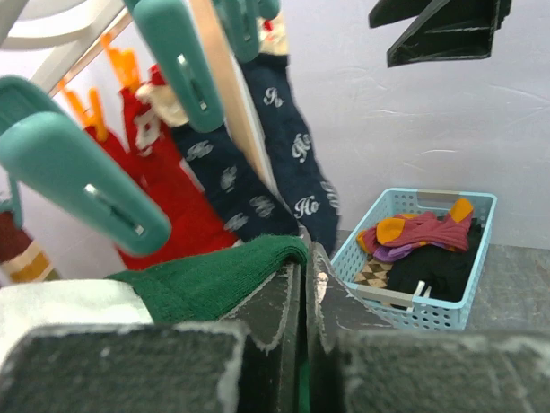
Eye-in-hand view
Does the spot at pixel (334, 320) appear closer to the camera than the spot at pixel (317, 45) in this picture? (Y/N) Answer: Y
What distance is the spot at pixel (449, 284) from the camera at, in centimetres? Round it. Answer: Estimated at 54cm.
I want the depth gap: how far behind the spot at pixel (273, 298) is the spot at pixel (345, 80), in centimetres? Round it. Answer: I'd say 61cm.
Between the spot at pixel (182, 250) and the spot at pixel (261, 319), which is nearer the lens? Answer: The spot at pixel (261, 319) is nearer the lens.
